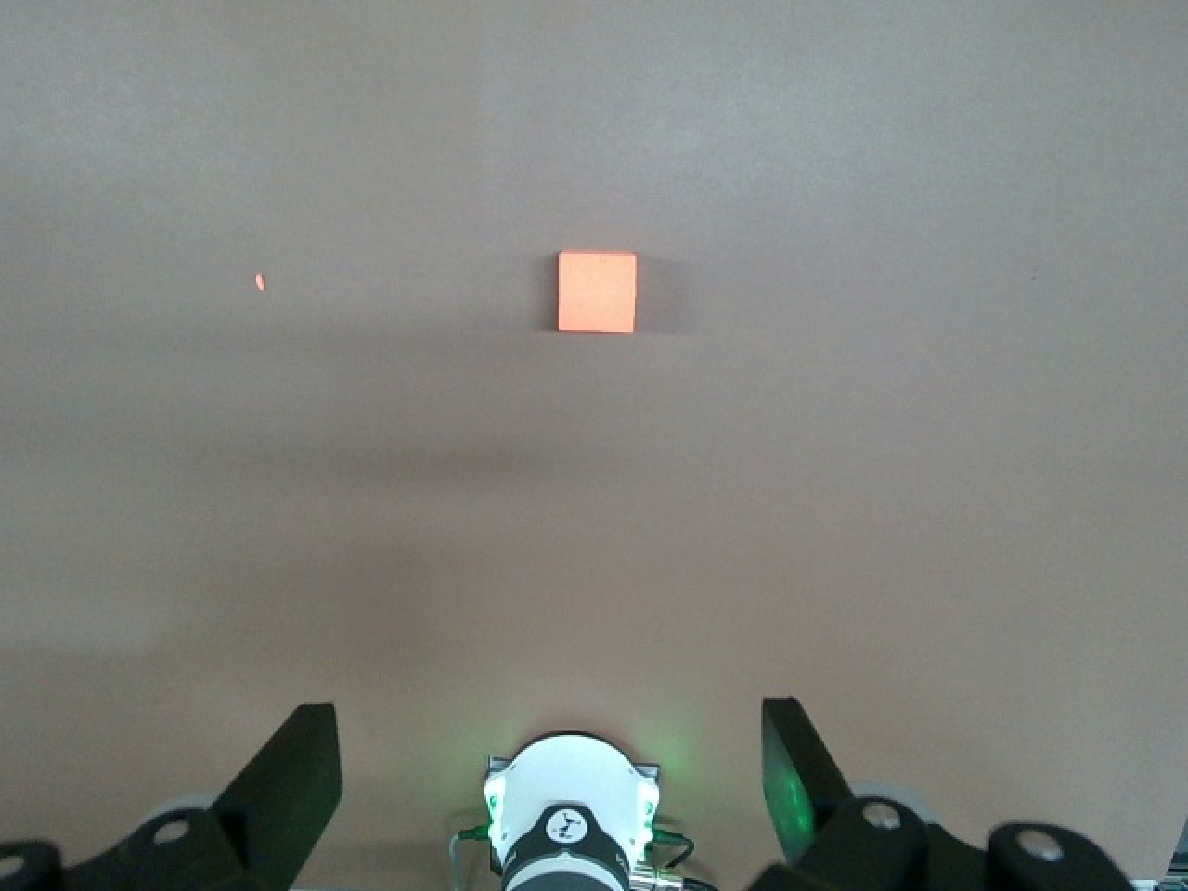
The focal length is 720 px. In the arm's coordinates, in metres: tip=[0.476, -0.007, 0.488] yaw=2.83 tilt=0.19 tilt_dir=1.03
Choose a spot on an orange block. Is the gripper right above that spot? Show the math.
Orange block: at (598, 290)
Going straight down, the gripper lands at: (604, 346)
Gap right in the picture ≈ -0.003 m
Gap up in the picture ≈ 0.054 m
Picture right, in the arm's axes = (cos(yaw), sin(yaw)) = (cos(2.83), sin(2.83)) = (-0.952, 0.307)
Picture up, in the arm's axes = (-sin(yaw), cos(yaw)) = (-0.307, -0.952)
Move = gap right * picture right + gap up * picture up = -0.003 * (-0.952, 0.307) + 0.054 * (-0.307, -0.952) = (-0.014, -0.052) m
New position = tip + move = (0.476, -0.007) + (-0.014, -0.052) = (0.462, -0.059) m
Distance to move = sqrt((-0.014)^2 + (-0.052)^2) = 0.054 m
Lined up (within 0.02 m)? 0.054 >= 0.02, so no
